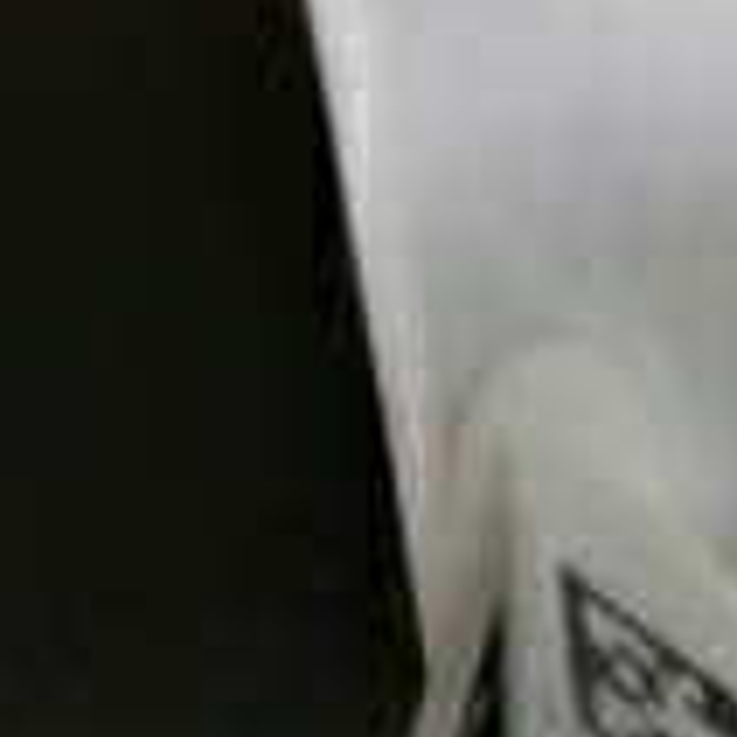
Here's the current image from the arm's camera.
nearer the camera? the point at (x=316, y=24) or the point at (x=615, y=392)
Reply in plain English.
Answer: Closer: the point at (x=316, y=24)
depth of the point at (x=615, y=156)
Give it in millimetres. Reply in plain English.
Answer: It's 147 mm away.
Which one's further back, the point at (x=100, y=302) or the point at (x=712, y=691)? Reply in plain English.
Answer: The point at (x=100, y=302) is more distant.
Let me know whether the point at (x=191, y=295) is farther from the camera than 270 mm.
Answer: No.
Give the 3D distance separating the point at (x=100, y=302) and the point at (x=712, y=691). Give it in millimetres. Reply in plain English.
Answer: My estimate is 93 mm.
